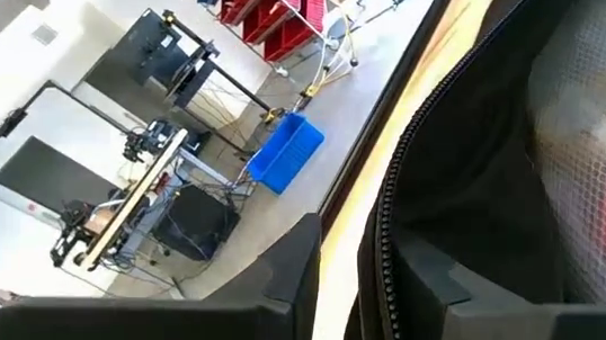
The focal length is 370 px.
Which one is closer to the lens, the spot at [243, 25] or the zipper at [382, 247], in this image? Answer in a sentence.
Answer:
The closer one is the zipper at [382, 247].
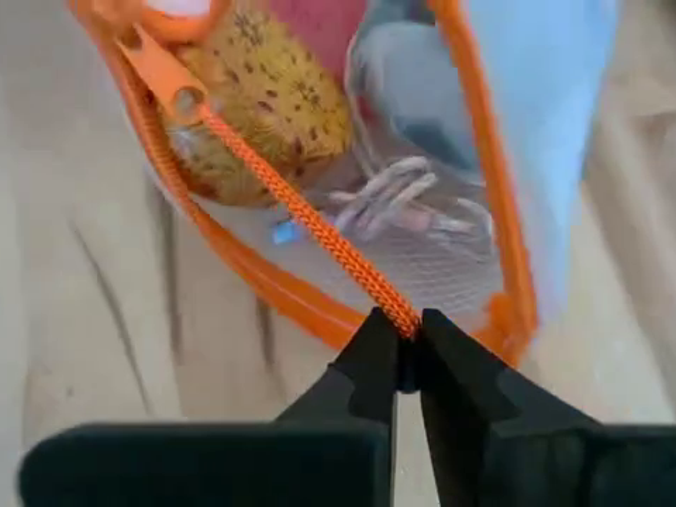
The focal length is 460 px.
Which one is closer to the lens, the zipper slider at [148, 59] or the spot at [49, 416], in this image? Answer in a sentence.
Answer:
The closer one is the zipper slider at [148, 59].
